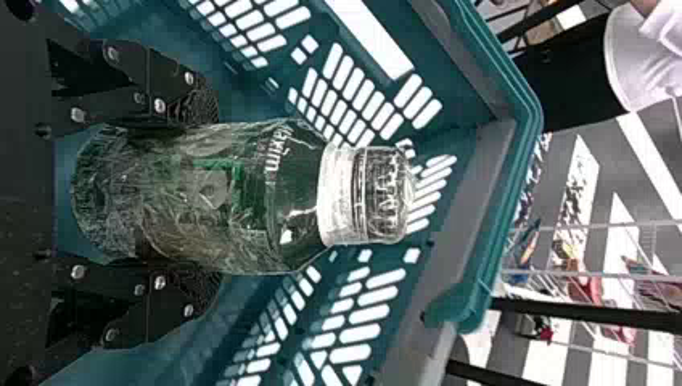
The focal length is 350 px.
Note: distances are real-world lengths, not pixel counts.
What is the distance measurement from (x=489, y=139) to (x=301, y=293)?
0.667ft

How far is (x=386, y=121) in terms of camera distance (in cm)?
33.7

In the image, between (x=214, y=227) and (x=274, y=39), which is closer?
(x=214, y=227)

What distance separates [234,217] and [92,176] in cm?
7.8

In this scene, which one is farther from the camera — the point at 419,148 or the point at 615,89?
the point at 615,89

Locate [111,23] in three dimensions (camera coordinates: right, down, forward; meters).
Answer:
(-0.217, -0.156, 0.320)

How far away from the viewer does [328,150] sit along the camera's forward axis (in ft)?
0.498

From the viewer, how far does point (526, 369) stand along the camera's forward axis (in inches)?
78.44

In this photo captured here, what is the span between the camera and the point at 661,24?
2.643ft

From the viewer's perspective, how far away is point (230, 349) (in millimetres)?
338

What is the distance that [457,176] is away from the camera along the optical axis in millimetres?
263

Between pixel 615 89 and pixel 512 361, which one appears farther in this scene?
pixel 512 361

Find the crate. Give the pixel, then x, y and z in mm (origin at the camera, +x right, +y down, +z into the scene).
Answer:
(362, 89), at (15, -94, 320)

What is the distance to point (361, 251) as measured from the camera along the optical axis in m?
0.293

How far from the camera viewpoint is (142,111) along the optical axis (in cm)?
13.9

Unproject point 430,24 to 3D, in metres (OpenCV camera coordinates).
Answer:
(0.057, -0.114, 0.237)

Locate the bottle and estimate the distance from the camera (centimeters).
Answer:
(298, 193), 14.0 centimeters

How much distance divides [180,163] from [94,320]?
0.067m

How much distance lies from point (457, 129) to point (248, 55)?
224 millimetres
